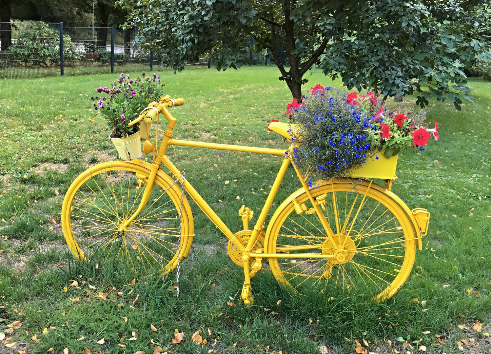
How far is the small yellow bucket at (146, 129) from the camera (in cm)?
260.2
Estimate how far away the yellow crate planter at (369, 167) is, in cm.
228.7
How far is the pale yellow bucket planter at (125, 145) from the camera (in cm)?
250.8
